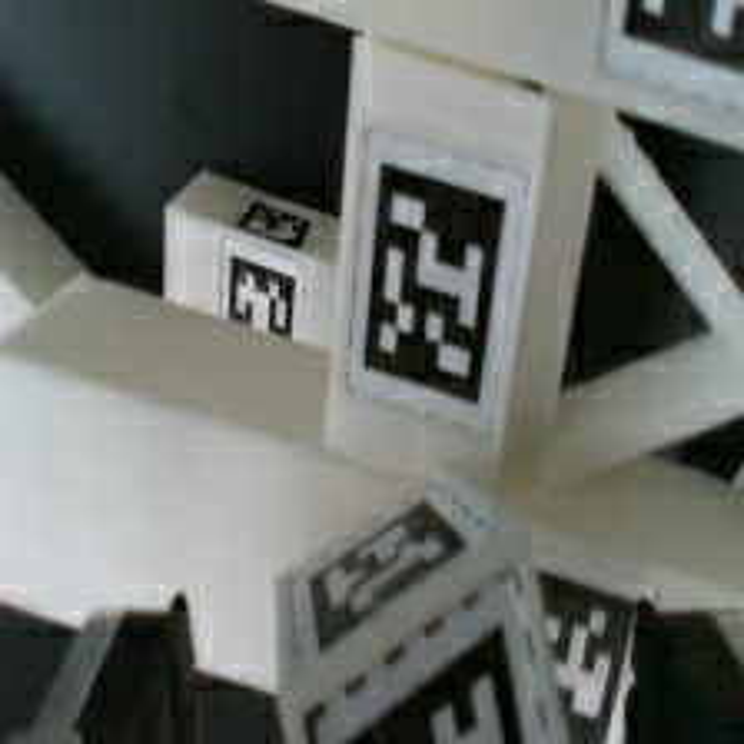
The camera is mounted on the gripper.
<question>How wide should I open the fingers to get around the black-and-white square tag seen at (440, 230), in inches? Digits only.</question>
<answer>1.0</answer>
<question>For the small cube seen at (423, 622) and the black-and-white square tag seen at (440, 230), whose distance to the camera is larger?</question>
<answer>black-and-white square tag</answer>
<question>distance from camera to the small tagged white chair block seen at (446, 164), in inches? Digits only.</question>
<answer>3.2</answer>
